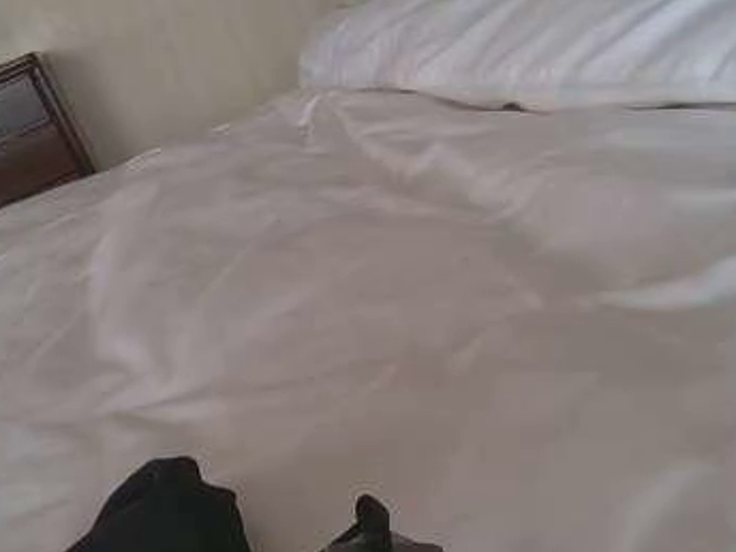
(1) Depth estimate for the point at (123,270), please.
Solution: Around 72.9 centimeters.
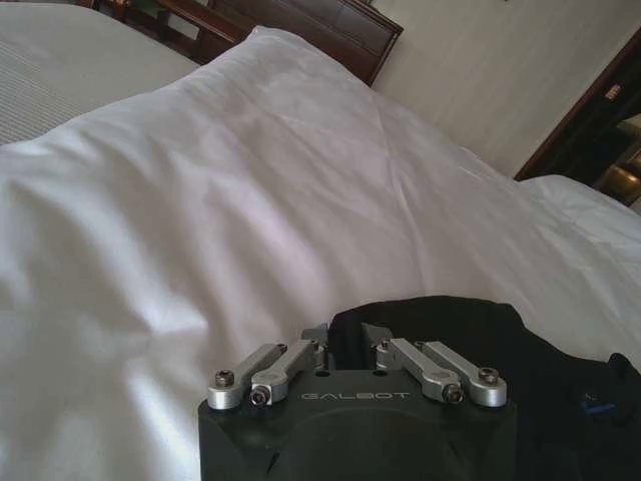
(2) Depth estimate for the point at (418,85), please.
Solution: Around 309.4 centimeters.
